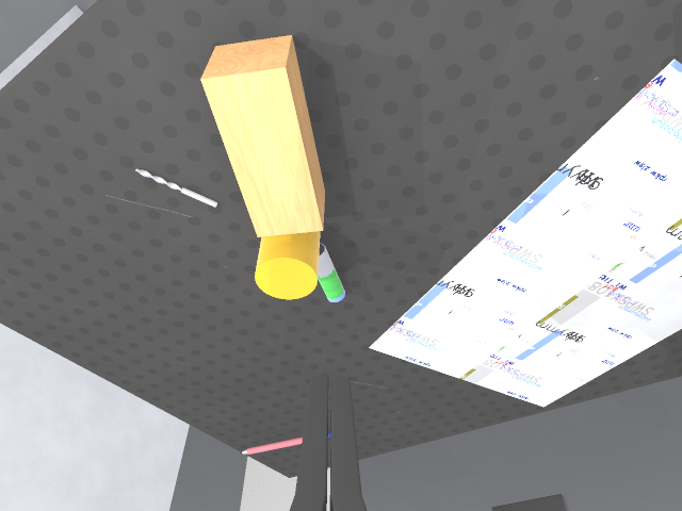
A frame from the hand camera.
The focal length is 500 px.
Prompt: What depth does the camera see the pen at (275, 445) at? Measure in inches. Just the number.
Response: 22.4

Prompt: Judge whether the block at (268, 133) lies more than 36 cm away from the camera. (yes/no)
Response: No.

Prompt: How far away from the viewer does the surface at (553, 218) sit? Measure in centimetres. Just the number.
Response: 33.0

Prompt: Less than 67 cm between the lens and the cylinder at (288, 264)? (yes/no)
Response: Yes.

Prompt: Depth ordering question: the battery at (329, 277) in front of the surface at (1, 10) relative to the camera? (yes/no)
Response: Yes.

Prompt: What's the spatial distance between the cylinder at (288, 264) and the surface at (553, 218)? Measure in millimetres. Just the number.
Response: 178

